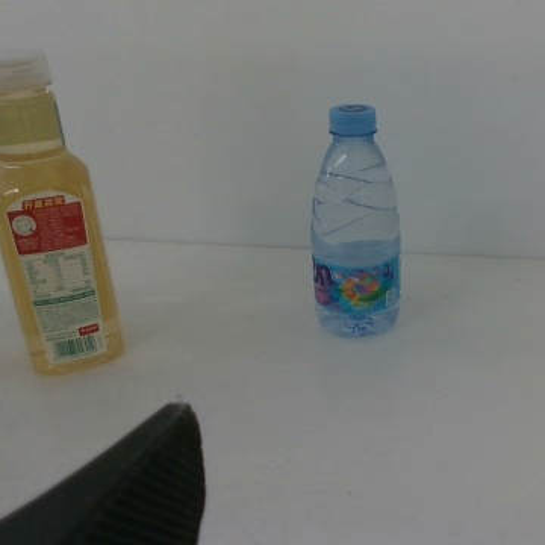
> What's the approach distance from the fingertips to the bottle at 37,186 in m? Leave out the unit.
0.300
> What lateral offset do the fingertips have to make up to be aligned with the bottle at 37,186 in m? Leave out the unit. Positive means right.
-0.209
